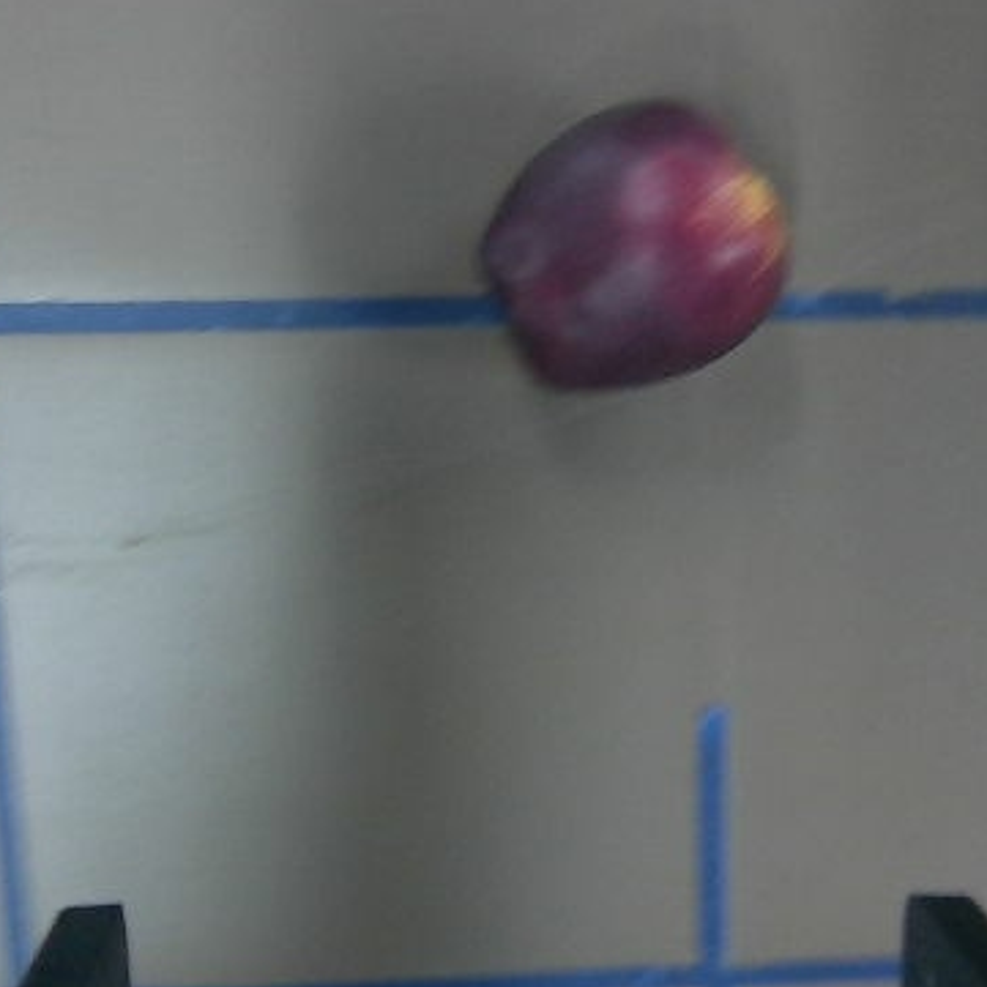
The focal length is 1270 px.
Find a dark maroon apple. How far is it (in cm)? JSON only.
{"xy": [635, 250], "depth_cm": 37.2}
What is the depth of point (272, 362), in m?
0.431
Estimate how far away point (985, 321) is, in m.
0.436
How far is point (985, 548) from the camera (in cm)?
45.2
